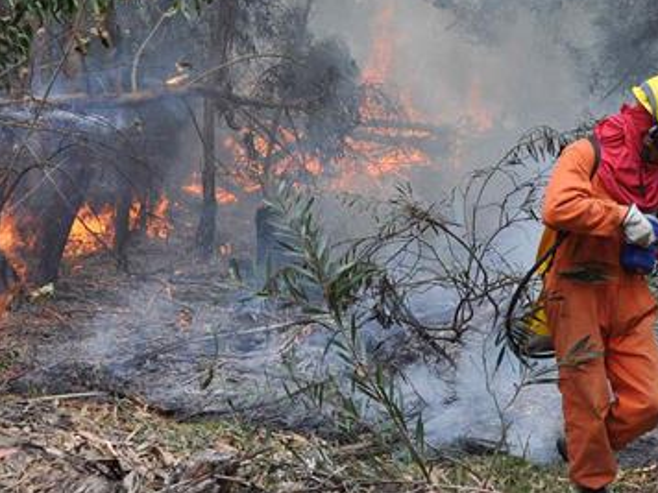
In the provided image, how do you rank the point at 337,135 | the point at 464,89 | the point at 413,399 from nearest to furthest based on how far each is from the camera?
the point at 413,399 < the point at 337,135 < the point at 464,89

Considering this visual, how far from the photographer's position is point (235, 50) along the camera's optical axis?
18249 mm

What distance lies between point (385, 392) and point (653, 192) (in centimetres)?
157

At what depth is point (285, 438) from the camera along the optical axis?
574 centimetres

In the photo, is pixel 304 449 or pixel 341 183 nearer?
pixel 304 449

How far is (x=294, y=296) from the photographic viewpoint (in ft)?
16.6

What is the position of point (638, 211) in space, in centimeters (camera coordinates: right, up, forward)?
(121, 14, 456)

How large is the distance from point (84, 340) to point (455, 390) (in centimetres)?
373

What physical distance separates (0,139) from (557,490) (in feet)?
19.7

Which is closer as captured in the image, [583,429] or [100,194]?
[583,429]

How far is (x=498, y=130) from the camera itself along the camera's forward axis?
94.4ft

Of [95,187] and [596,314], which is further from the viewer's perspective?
[95,187]

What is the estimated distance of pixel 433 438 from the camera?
21.5 feet

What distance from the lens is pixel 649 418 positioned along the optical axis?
4623 mm

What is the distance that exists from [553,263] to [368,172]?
51.1 ft

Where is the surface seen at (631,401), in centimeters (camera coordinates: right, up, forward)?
(121, -62, 465)

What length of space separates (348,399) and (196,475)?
1.01 m

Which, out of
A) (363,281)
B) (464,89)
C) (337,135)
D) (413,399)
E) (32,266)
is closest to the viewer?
(363,281)

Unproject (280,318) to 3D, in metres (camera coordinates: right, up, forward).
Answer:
(-0.43, -0.63, 9.93)

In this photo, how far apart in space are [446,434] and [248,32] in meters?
15.1

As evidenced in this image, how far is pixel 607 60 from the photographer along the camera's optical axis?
22413 mm

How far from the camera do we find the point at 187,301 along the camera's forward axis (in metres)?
11.6

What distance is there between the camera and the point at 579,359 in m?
4.59
